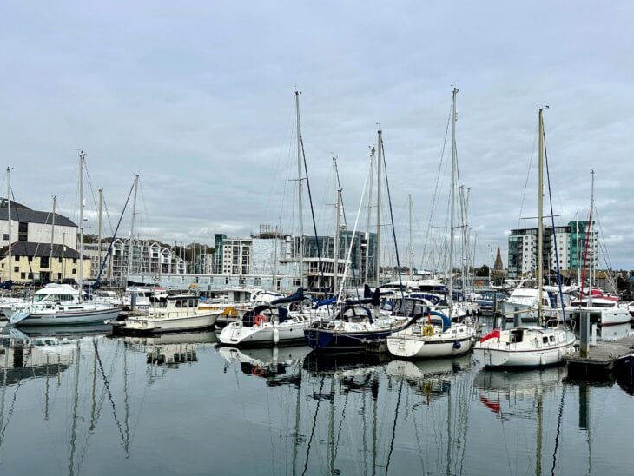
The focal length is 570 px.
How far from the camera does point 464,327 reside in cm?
3403

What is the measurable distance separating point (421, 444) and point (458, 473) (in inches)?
104

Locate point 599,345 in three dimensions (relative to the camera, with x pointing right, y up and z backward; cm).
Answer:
(1695, -645, -3306)

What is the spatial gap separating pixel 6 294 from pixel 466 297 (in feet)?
184

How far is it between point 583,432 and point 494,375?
380 inches

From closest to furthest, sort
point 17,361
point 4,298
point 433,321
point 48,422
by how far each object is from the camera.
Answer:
point 48,422, point 17,361, point 433,321, point 4,298

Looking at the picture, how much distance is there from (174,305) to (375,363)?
25736 mm

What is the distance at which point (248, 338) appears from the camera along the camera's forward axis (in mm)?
36058

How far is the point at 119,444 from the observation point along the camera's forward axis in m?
15.7

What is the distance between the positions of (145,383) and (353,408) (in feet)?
32.5

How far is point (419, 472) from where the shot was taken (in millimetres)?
13447

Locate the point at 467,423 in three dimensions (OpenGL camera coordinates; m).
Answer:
(4.95, -6.10, -18.18)

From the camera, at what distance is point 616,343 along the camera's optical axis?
33.6m

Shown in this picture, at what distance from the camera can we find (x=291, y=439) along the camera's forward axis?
16.3 meters

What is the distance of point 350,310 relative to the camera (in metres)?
40.4

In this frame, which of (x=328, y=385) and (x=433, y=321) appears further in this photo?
(x=433, y=321)

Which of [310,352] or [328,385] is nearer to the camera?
[328,385]

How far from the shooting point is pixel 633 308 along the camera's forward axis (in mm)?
64020

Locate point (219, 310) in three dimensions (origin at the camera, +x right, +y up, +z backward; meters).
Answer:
(-8.43, -6.37, -49.53)

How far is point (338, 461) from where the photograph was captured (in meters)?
14.4

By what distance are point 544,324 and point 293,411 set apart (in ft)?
57.2

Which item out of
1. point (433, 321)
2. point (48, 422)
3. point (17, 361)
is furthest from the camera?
point (433, 321)

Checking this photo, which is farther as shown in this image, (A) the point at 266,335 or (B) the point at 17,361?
(A) the point at 266,335
